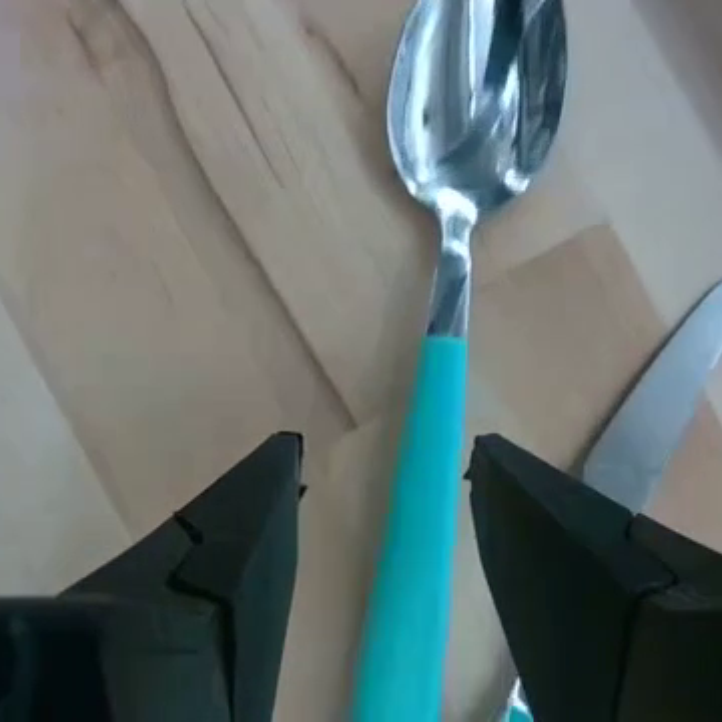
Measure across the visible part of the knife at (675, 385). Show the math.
Actual span: about 1.5 cm
Opposite edges: (646, 370), (701, 399)
Span in the image = sqrt((701 - 646)^2 + (399 - 370)^2) = 62 px
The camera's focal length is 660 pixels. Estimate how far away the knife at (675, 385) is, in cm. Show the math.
Distance from the camera = focal length * actual span / span in the image = 660 * 1.5 / 62 = 16.0 cm
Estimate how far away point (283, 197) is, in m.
0.153
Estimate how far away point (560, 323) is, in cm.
15.7
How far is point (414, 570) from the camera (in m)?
0.144
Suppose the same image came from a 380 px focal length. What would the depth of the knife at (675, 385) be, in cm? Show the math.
Distance from the camera = focal length * actual span / span in the image = 380 * 1.5 / 62 = 9.2 cm
